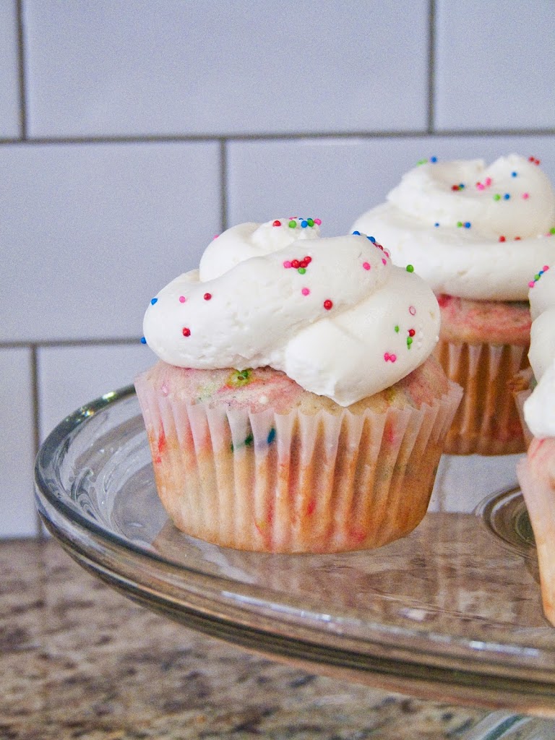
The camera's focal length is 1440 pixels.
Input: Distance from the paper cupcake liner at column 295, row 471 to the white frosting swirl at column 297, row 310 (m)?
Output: roughly 0.039 metres
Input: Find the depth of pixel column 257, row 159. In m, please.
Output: roughly 0.459 metres
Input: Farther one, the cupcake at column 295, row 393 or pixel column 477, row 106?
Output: pixel column 477, row 106
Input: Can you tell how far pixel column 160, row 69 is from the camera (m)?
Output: roughly 0.448 metres
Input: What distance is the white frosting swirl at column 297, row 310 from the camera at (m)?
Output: roughly 0.309 metres
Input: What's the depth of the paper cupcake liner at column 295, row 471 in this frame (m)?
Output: roughly 0.325 metres
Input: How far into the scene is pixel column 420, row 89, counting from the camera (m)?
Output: roughly 0.453 metres
